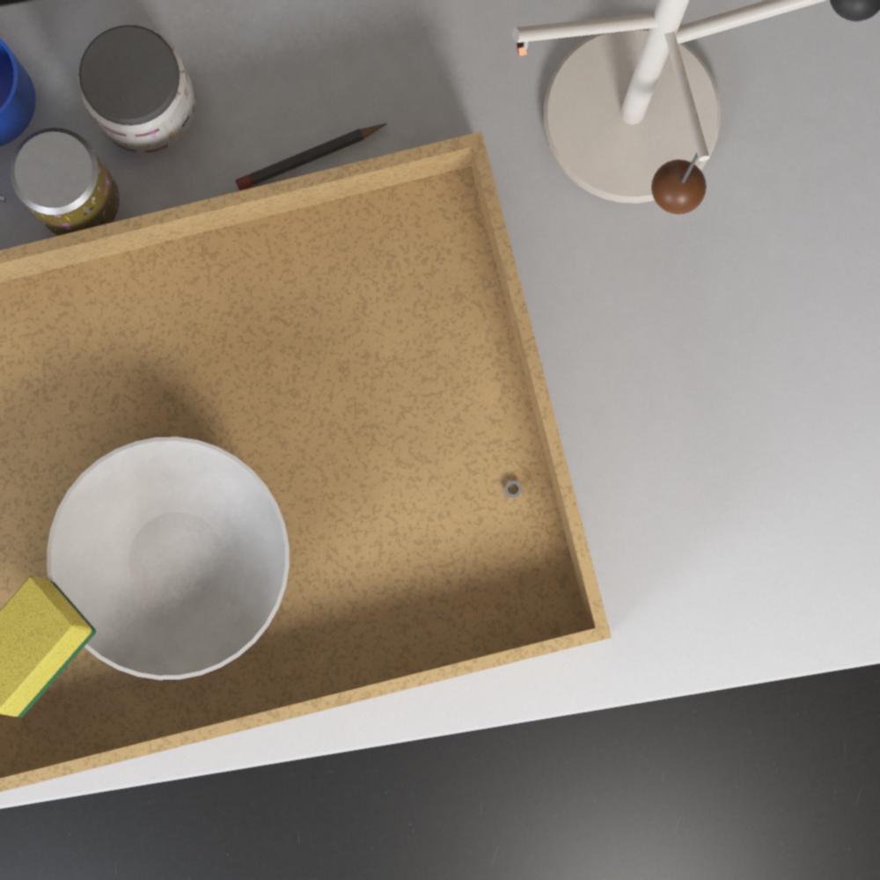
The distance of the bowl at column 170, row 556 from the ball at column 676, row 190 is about 1.6 ft.
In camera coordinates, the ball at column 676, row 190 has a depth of 5.4 ft.
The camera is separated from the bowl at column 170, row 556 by 5.9 ft.
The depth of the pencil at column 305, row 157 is 6.0 ft.
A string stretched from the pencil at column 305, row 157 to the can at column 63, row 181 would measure 0.7 ft.
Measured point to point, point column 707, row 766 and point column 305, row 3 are 3.2 ft apart.
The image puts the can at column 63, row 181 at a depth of 5.6 ft.
